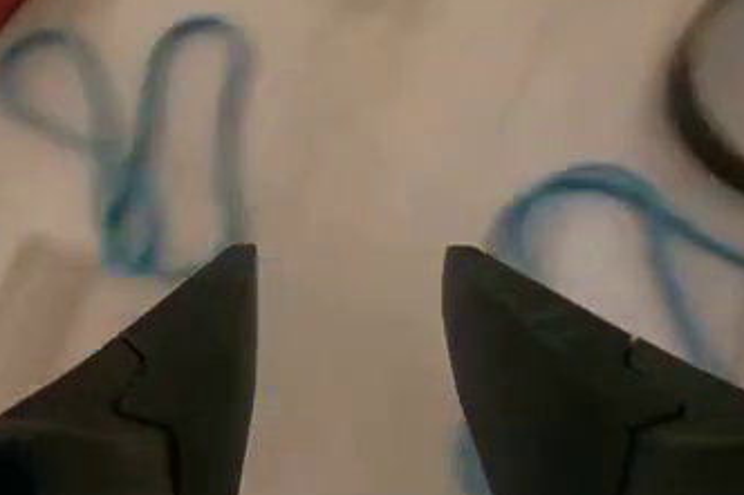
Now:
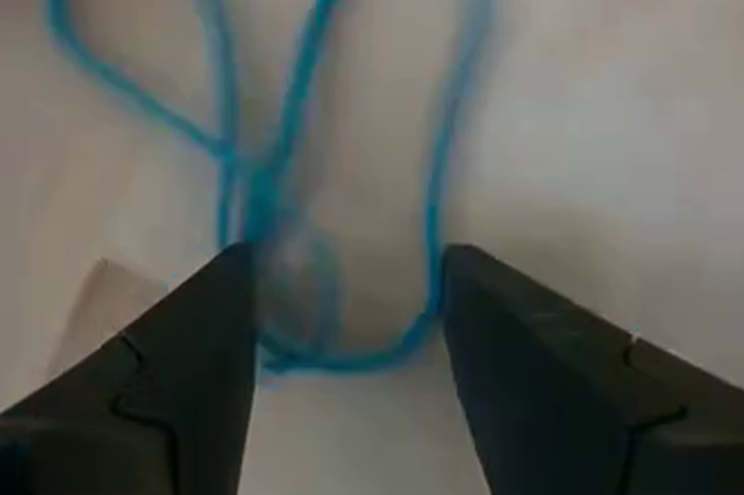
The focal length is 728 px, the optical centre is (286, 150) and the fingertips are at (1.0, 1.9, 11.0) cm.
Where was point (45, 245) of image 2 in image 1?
out of view
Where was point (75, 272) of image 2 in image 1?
[11, 244]
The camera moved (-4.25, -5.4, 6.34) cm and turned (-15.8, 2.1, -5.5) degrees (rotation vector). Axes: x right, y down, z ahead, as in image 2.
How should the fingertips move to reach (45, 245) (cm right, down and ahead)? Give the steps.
Same point in image 1: out of view, so can't triangulate
Depth ≈ 11.8 cm
Right of the camera = (x − centre x) × depth / focal length = (45 − 286) × 11.8 / 728 = -3.9 cm
Down from the camera = (y − centre y) × depth / focal length = (245 − 150) × 11.8 / 728 = 1.5 cm
Offset = (right, down, depth) − fingertips = (-3.9, 1.5, 11.8) − (1.0, 1.9, 11.0) = (-4.9, -0.4, 0.8) cm
Between the fingers? maybe
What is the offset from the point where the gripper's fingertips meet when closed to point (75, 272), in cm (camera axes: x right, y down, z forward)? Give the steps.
Same point in image 1: (11, 244)
Lens distortion: small
Corrected for the turn = (11, 244) rotated by (15.8, -2.1, 5.5) degrees = (-20, 13)
Disparity in y = 13 − 272 = -259 px
Pixels from centre = 13 − 150 = -137 px
Depth = (focal length × move down − pixels from centre × move ahead) / disparity = (728 × (-5.4) − (-137) × 6.34) / (-259) = (-3931.2 − (-868.58)) / (-259) = -3062.62 / (-259) = 11.8 cm
Right of the camera = (x − centre x) × depth / focal length = (75 − 286) × 11.8 / 728 = -3.4 cm
Down from the camera = (y − centre y) × depth / focal length = (272 − 150) × 11.8 / 728 = 2.0 cm
Offset = (right, down, depth) − fingertips = (-3.4, 2.0, 11.8) − (1.0, 1.9, 11.0) = (-4.4, 0.1, 0.8) cm
Between the fingers? maybe
